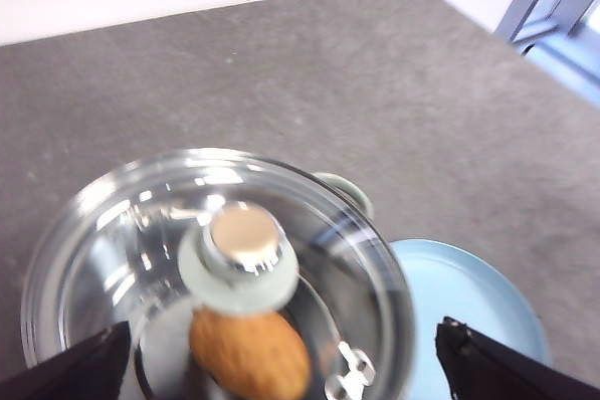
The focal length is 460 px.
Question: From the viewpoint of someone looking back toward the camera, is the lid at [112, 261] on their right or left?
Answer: Right

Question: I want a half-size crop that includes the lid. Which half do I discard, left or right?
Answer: Right

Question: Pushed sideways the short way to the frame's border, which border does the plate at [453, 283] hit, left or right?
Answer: Right

